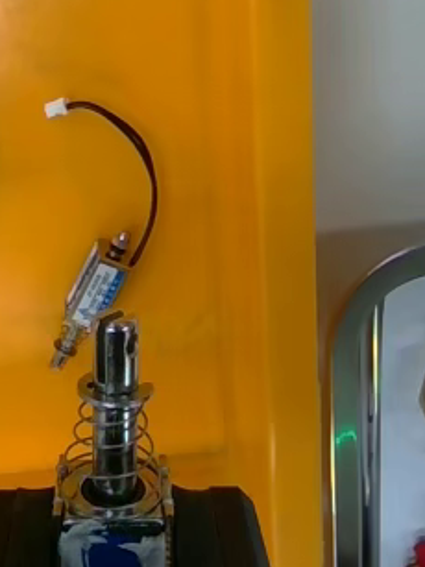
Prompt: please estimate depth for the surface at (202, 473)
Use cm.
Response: 31.3cm

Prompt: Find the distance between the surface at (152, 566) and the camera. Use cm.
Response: 9.8cm

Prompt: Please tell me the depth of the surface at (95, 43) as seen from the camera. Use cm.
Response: 23.6cm

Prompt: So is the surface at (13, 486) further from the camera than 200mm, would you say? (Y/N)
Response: Y

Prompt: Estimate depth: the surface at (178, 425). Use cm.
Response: 31.1cm

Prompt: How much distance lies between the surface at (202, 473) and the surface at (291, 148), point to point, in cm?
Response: 16.4cm

